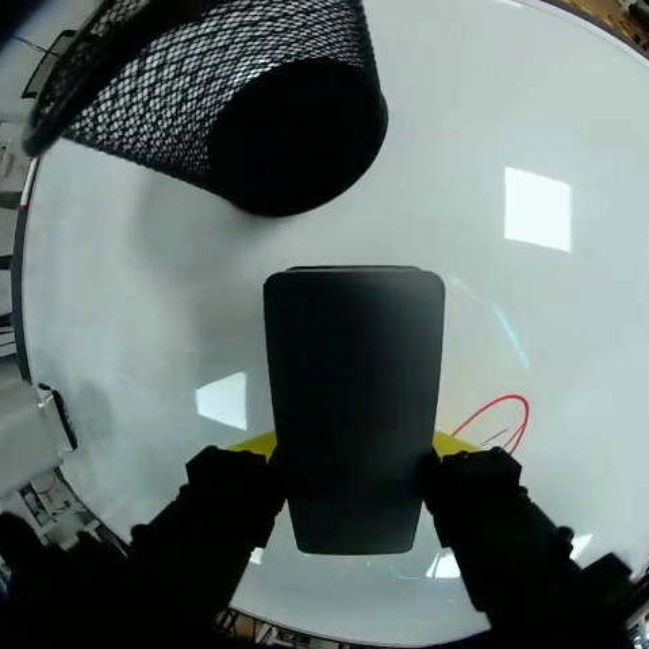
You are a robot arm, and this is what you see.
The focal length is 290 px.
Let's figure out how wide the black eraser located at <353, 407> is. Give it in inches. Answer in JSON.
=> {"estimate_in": 1.9}
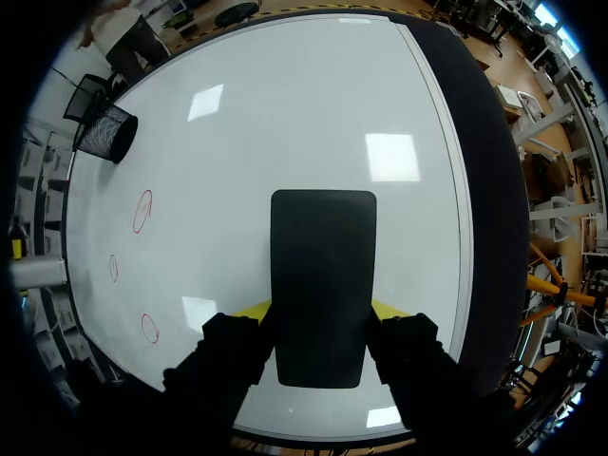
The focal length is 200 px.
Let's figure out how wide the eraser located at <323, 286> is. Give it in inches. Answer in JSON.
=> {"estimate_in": 1.9}
